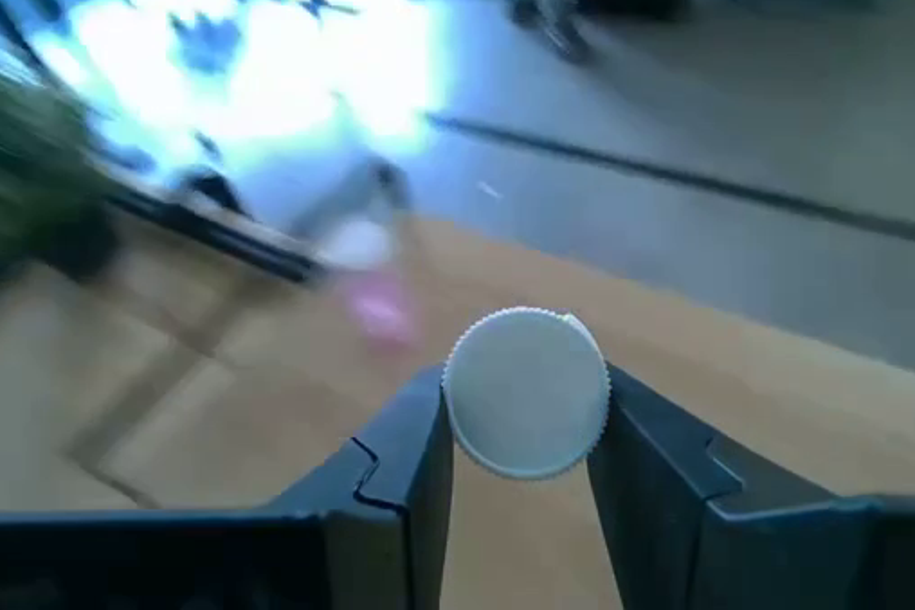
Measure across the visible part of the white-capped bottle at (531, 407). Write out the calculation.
Physical span ~ 2.7 cm
Edge pixels: (509, 307), (547, 478)
Apparent span = sqrt((547 - 509)**2 + (478 - 307)**2) = 175 px
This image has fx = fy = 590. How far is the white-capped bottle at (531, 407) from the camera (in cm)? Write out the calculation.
Depth = focal length * physical span / apparent span = 590 * 2.7 / 175 = 9.1 cm
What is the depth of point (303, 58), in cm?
275.8
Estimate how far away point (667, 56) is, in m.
2.39
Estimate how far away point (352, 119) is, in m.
2.34
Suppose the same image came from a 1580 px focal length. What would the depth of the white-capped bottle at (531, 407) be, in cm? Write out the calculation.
Depth = focal length * physical span / apparent span = 1580 * 2.7 / 175 = 24.4 cm
